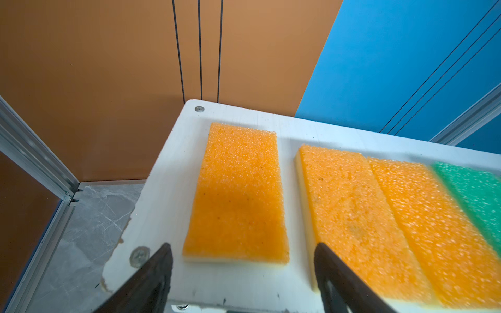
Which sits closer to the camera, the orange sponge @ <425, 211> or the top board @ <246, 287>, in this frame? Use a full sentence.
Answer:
Measured from the camera, the closer of the orange sponge @ <425, 211> and the top board @ <246, 287> is the top board.
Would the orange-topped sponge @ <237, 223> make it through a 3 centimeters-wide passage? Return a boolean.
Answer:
false
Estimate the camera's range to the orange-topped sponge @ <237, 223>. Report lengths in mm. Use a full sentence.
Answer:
The depth of the orange-topped sponge @ <237, 223> is 120 millimeters.
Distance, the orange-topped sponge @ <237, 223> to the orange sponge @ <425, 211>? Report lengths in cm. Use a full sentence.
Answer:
From the orange-topped sponge @ <237, 223> to the orange sponge @ <425, 211> it is 16 centimeters.
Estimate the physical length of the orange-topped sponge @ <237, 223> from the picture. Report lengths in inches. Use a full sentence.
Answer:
The longest visible dimension of the orange-topped sponge @ <237, 223> is 4 inches.
